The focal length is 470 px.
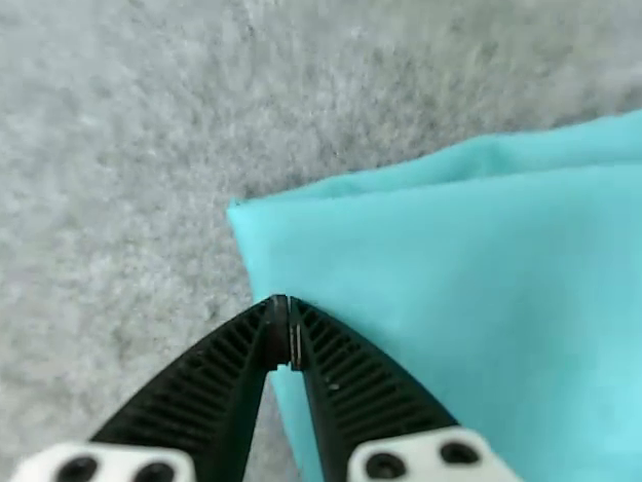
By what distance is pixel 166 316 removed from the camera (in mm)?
145

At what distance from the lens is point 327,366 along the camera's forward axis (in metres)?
0.100

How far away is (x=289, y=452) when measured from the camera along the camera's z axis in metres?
0.159

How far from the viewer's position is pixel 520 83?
144mm

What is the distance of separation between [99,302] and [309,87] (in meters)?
0.091

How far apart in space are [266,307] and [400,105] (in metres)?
0.072

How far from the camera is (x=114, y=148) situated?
134 mm

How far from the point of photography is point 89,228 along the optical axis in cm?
13.8

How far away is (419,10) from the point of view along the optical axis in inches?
5.35

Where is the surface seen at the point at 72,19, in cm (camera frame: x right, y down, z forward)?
(-6.9, -6.1, 12.7)

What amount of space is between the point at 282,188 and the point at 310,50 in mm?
40

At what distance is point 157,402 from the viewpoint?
88 mm

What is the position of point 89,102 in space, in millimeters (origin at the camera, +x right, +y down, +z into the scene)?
(-66, -40, 131)

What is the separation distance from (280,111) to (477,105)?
0.196 ft

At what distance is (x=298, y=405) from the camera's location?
139mm

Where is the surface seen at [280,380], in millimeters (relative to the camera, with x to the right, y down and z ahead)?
(-12, 41, 138)

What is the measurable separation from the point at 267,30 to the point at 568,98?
94mm

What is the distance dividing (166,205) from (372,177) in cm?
6.1
